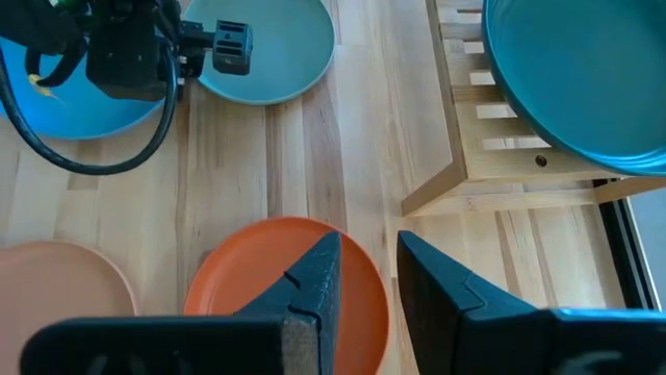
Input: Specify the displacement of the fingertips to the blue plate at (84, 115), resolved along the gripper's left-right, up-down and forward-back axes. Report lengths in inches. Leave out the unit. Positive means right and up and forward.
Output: (-11.7, 0.0, 11.1)
